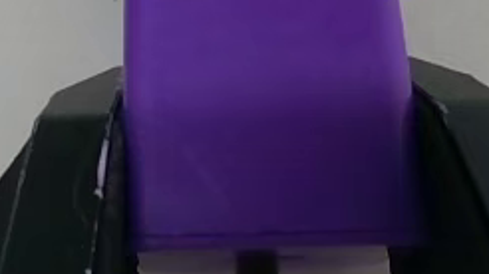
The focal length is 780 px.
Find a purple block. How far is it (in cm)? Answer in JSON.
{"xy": [267, 106], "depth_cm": 7.8}
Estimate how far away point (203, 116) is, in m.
0.08
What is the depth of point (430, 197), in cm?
7.3
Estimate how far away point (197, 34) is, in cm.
8.2
